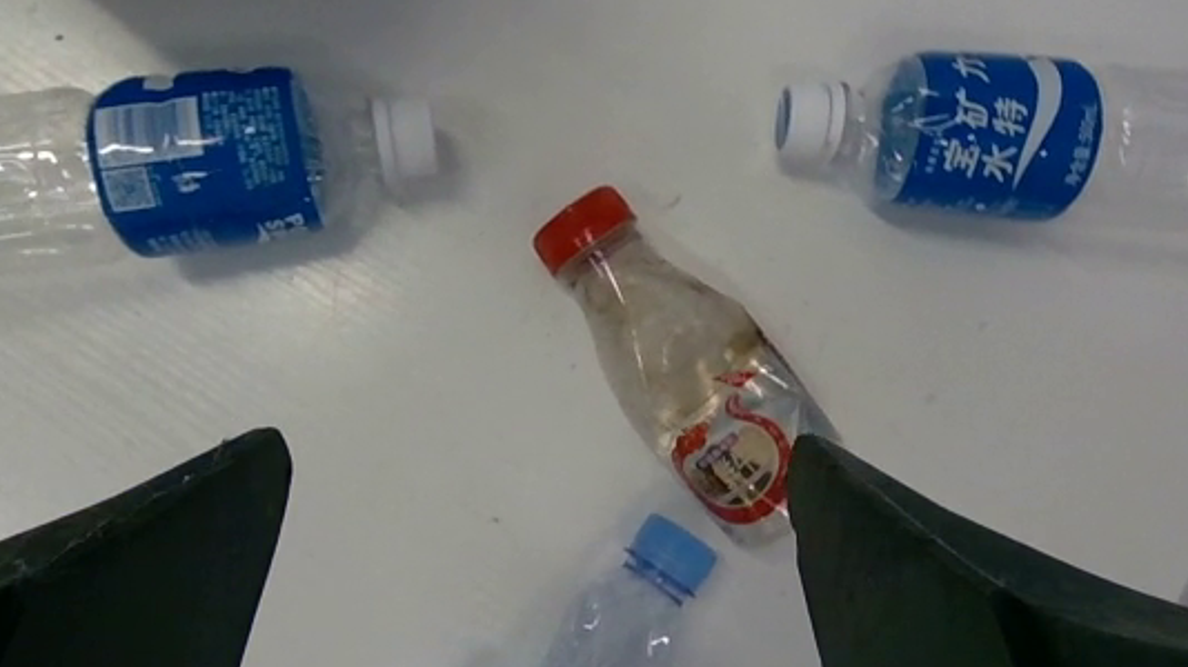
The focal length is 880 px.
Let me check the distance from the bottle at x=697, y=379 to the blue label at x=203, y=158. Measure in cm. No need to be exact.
19 centimetres.
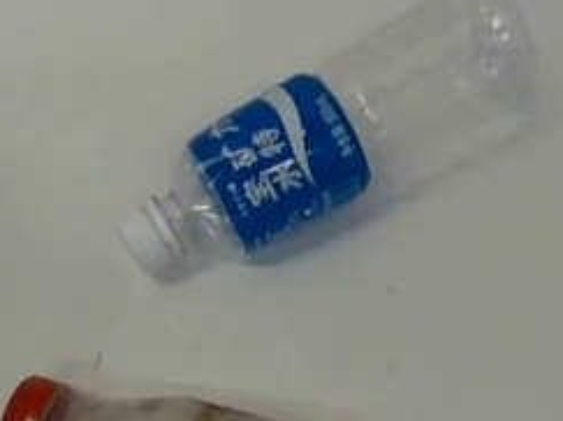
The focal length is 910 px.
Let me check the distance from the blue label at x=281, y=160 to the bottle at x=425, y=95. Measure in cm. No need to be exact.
12 centimetres.
